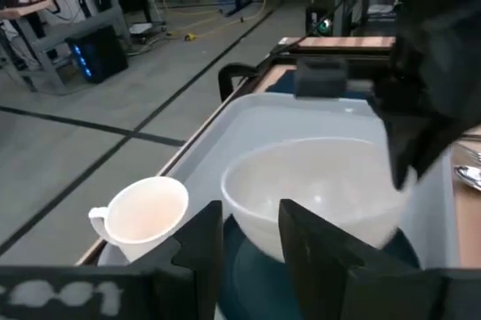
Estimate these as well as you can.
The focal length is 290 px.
Could you work out how far sideways the hand needs to shift to line up with the cup near [150, 213]? (Unit: cm) Tell me briefly.
9.3 centimeters to the left, roughly.
